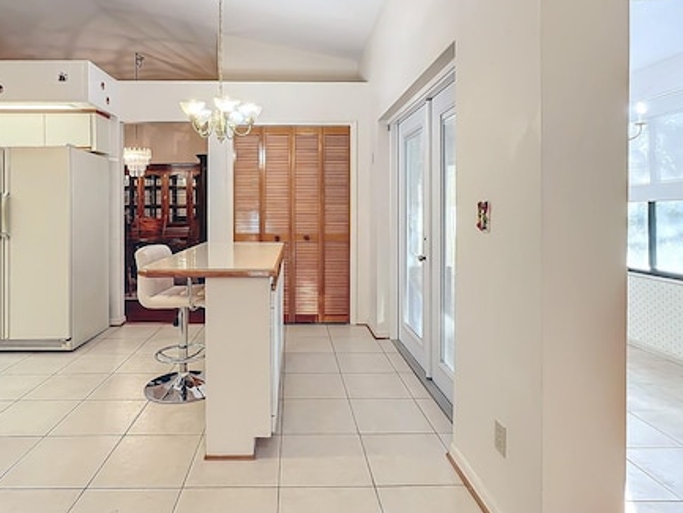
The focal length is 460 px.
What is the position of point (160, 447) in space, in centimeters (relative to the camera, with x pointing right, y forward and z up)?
(-98, 251, -101)

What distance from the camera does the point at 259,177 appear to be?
4815 mm

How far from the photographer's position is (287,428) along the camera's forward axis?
2.78 metres

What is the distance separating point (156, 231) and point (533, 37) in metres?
6.75

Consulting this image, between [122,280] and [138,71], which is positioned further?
[138,71]

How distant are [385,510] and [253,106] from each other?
2.83 metres

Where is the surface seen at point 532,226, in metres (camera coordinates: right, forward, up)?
(0.64, 1.66, 0.11)

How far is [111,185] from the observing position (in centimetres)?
475

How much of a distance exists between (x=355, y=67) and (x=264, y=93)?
129 cm

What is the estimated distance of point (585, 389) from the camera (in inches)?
66.0

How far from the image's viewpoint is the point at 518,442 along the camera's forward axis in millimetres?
1833

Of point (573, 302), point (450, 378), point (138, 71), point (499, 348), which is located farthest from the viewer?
point (138, 71)

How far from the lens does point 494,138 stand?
1.92 m

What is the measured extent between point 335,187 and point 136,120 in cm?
226

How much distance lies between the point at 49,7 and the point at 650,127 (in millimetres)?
6150

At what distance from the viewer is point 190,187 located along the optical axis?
7278 millimetres

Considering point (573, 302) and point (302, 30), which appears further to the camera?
point (302, 30)

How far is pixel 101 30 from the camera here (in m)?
5.31

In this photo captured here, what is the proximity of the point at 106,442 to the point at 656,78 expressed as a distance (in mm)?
5090

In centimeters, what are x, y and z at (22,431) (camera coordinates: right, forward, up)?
(-183, 261, -100)

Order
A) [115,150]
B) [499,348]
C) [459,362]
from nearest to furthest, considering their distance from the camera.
[499,348] < [459,362] < [115,150]

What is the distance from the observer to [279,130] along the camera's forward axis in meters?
4.77

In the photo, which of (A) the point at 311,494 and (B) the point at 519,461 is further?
(A) the point at 311,494
